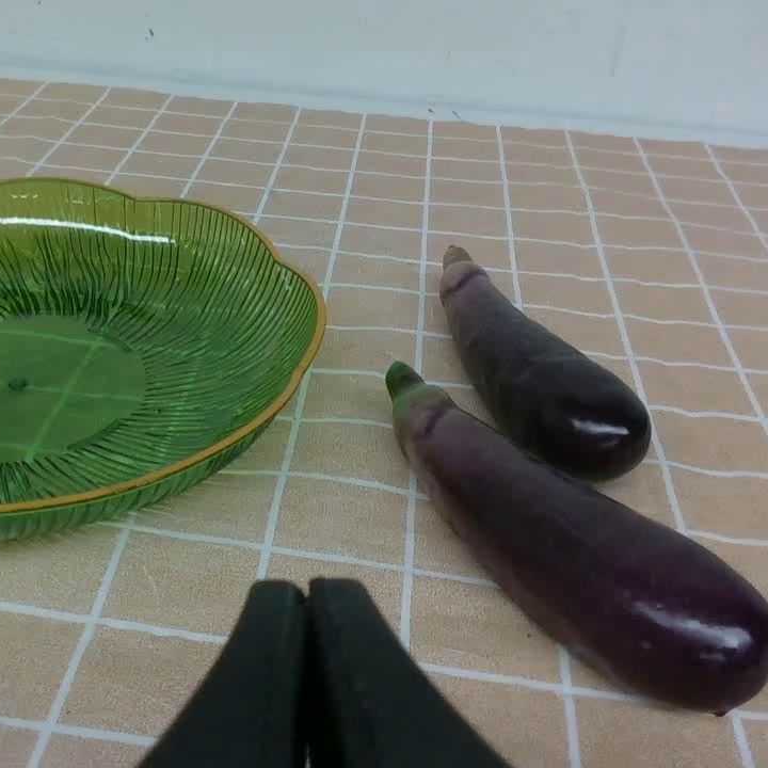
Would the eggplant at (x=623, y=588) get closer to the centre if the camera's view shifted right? yes
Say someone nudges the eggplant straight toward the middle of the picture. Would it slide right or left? left
